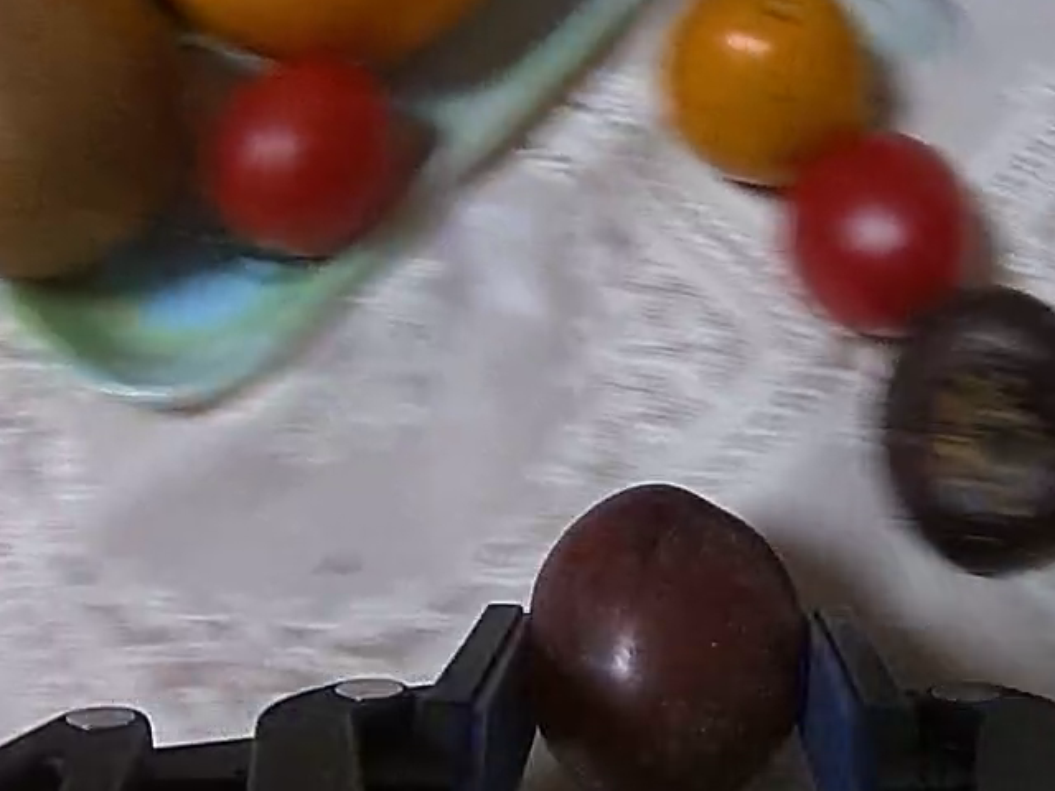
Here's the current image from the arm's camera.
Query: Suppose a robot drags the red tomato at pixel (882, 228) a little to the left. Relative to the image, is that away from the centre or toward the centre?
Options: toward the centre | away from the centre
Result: toward the centre
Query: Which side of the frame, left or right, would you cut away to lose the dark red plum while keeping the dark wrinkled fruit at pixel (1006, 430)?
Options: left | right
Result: left
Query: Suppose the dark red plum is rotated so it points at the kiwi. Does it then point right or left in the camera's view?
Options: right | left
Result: left
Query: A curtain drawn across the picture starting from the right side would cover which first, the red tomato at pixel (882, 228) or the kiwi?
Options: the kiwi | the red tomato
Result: the red tomato
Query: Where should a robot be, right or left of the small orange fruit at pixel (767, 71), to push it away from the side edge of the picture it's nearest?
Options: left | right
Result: right
